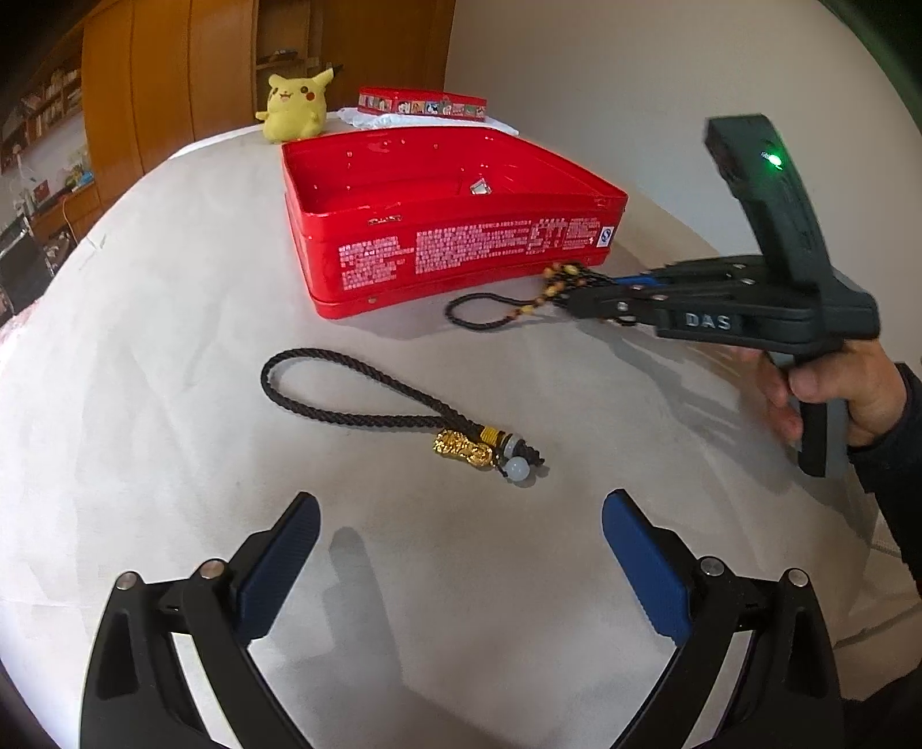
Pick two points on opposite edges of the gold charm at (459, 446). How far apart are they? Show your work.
Physical size ≈ 2.6 cm
Opposite edges: (435, 438), (492, 458)
Apparent size = √((492 - 435)² + (458 - 438)²) = 60 px
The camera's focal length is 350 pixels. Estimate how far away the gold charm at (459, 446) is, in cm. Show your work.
Depth = focal length × physical size / apparent size = 350 × 2.6 / 60 = 15.2 cm
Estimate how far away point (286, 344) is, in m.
0.179
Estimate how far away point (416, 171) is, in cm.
35.4
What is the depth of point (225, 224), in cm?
26.5
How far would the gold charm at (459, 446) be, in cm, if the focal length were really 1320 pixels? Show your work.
Depth = focal length × physical size / apparent size = 1320 × 2.6 / 60 = 57.2 cm
